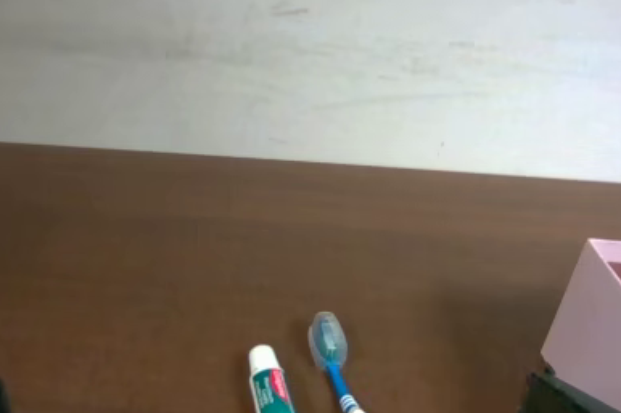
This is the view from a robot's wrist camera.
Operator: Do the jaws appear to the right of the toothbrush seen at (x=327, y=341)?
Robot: no
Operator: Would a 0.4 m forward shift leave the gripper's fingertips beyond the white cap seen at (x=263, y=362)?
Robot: yes
